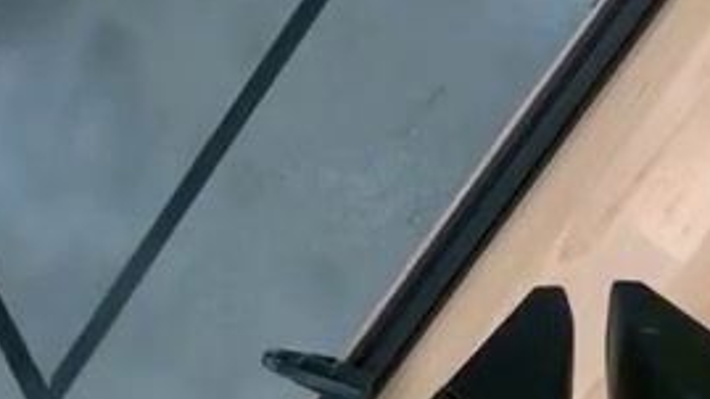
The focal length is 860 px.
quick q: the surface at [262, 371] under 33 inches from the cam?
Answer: No.
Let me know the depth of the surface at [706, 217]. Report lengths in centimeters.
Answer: 41.1 centimeters.
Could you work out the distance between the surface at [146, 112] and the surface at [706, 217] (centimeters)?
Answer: 194.9 centimeters.
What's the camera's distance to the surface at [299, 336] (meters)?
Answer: 1.689 meters.
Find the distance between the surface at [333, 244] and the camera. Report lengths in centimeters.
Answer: 169.9 centimeters.
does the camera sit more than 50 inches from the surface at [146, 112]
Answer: Yes.
